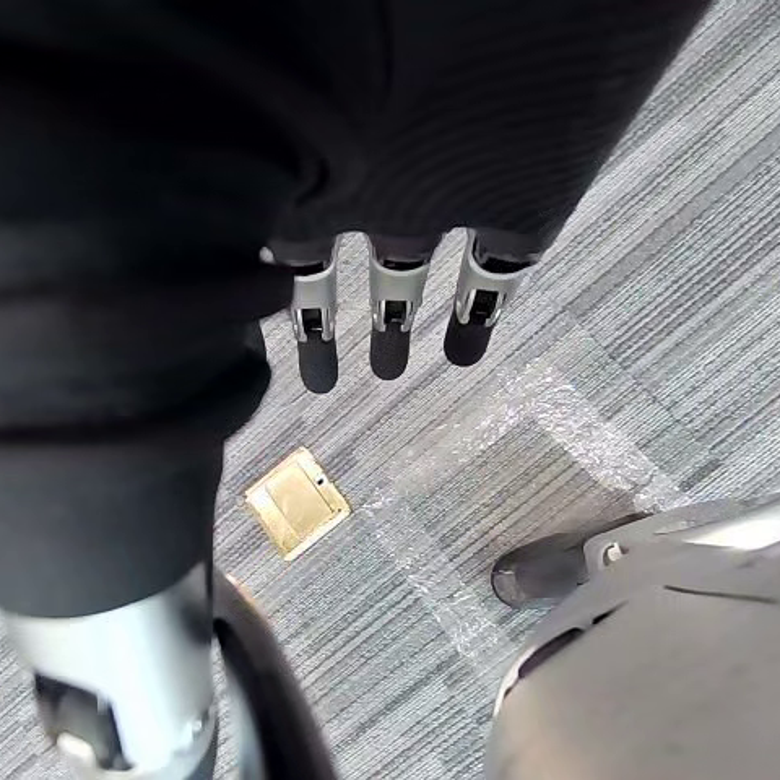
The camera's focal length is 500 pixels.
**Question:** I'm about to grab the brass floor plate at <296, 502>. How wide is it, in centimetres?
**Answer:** 10.4 centimetres

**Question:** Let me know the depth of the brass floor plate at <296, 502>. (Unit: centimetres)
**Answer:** Its depth is about 61.3 centimetres.

